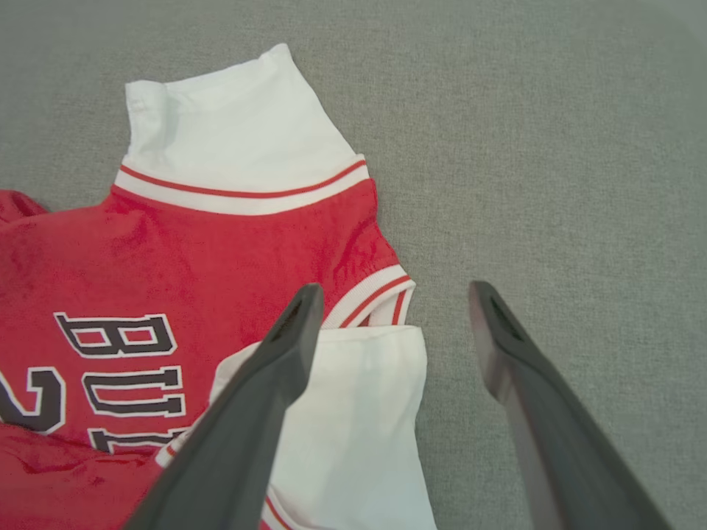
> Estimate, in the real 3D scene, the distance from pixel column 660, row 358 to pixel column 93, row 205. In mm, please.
374 mm.
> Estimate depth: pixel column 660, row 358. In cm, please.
20.7 cm.
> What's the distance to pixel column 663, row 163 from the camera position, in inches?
9.6 in.
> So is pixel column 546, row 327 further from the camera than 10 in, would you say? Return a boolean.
False
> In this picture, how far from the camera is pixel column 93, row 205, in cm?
24.4 cm.
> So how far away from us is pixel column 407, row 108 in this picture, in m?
0.256 m.
